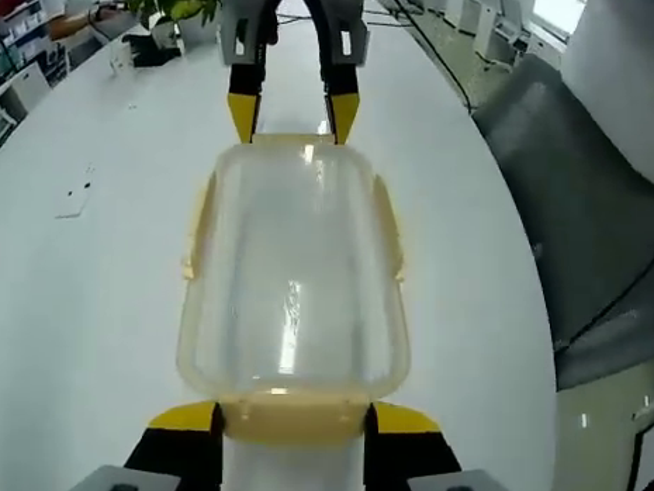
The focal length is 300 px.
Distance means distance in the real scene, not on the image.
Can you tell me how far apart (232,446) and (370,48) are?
2.450 feet

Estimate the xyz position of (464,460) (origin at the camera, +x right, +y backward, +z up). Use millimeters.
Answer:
(121, -178, -172)

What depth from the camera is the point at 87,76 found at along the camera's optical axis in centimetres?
59.0

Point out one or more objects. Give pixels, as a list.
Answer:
- tabletop [33,298]

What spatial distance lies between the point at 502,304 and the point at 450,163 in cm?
19.2

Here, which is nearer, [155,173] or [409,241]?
[409,241]

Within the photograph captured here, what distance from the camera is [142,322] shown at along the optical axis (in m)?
0.225

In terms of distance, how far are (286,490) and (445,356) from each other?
168 millimetres

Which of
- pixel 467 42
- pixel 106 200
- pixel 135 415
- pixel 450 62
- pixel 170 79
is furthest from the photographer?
pixel 467 42

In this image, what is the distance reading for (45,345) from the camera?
0.645ft

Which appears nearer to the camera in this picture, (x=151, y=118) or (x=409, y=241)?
(x=409, y=241)

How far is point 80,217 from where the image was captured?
0.287m

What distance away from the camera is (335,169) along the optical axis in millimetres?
203

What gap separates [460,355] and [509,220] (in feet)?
0.615

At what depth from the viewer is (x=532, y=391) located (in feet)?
0.685

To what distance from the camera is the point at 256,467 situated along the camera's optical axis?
17.1cm

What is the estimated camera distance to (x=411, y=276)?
267mm

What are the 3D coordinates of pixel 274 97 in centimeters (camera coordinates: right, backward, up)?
(-7.6, -42.4, 23.4)
